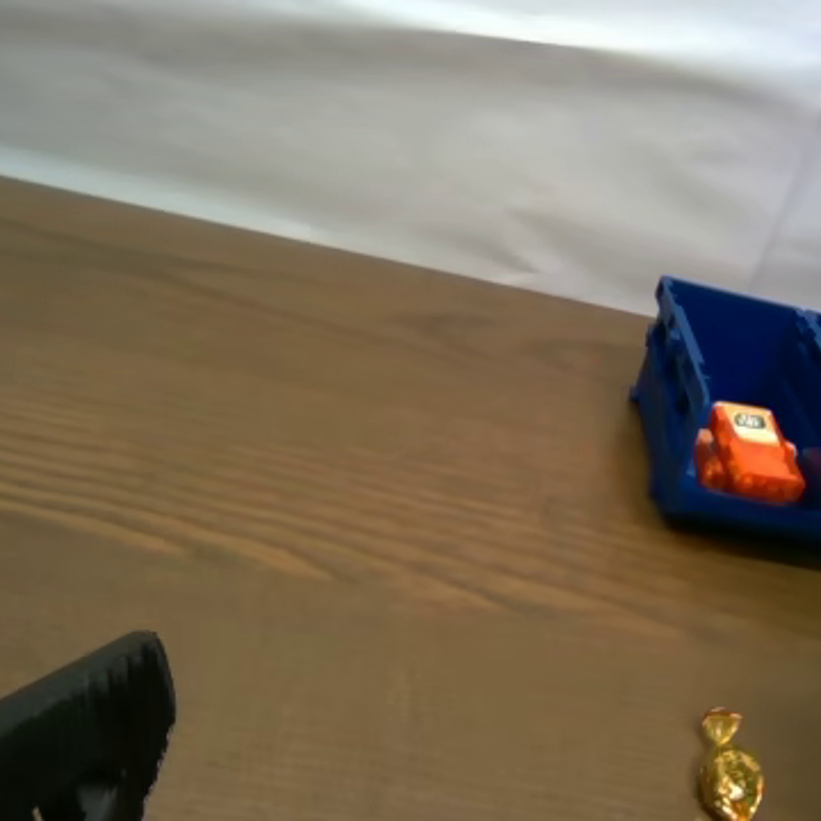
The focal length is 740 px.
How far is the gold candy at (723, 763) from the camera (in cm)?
28.6
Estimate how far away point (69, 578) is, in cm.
28.6
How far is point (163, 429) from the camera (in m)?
0.374
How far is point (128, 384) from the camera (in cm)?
39.9
